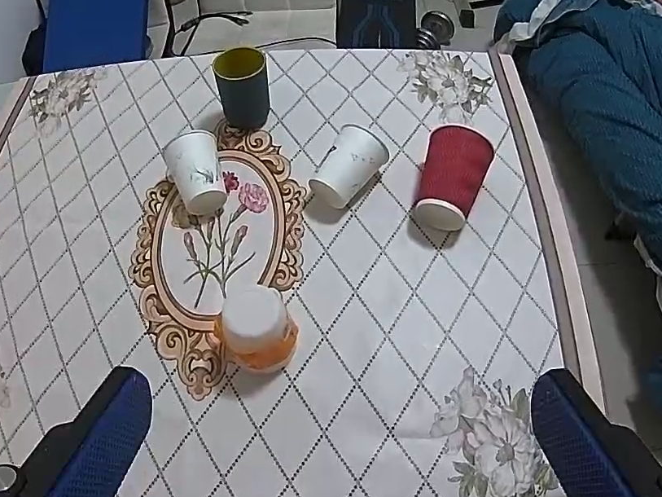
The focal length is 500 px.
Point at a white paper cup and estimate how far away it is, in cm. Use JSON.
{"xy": [358, 152], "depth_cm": 69.4}
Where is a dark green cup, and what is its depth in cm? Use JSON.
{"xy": [241, 68], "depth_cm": 69.2}
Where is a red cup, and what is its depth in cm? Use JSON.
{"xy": [458, 160], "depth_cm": 65.1}
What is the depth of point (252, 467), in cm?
53.1
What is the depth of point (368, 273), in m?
0.656
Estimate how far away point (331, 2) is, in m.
1.236
